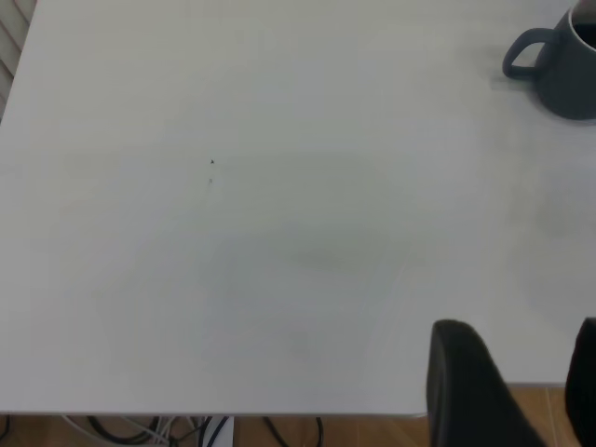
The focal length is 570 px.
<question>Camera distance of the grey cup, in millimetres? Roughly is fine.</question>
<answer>The distance between the lens and the grey cup is 515 mm.</answer>
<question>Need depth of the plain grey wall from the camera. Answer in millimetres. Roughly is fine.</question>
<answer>The camera can't see the plain grey wall from here.</answer>
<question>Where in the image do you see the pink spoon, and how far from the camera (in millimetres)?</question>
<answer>I can't tell, because I don't see any pink spoon.</answer>
